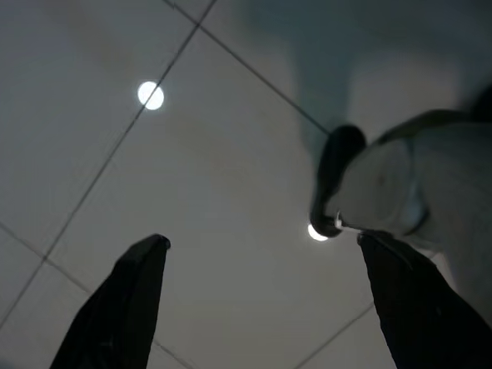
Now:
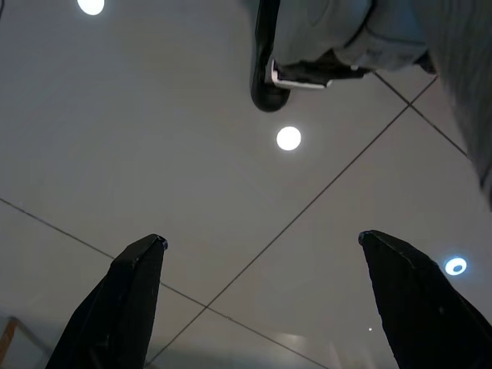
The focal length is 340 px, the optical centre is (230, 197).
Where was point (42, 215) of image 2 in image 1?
hidden
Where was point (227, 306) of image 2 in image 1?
out of view
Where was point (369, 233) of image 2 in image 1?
on the gripper
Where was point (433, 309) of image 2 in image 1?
on the gripper
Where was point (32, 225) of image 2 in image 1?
hidden
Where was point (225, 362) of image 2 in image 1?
out of view
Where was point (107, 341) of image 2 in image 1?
on the gripper
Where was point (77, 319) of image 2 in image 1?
on the gripper
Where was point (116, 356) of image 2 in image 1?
on the gripper
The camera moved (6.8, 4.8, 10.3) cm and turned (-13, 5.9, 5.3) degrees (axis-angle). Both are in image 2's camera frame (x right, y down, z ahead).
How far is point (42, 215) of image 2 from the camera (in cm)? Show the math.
Match in image 1: hidden, so can't triangulate
Depth ≈ 66.4 cm
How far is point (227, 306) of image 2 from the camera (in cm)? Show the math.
Match in image 1: out of view, so can't triangulate
Depth ≈ 77.1 cm
